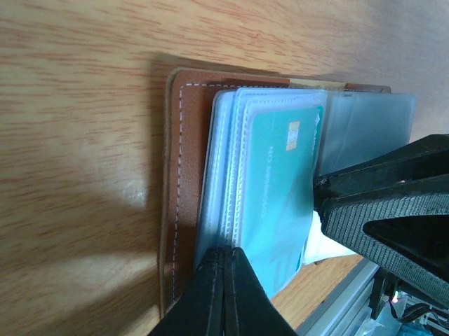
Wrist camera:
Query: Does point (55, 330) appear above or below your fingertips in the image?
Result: below
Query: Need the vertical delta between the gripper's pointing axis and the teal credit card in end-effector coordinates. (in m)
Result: up: 0.038 m
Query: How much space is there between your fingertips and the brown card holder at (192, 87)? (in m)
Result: ~0.059 m
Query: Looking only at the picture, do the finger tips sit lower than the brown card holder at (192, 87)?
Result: yes
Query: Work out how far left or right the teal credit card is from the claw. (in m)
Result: right: 0.022 m
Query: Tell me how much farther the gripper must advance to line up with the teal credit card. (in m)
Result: ~0.024 m
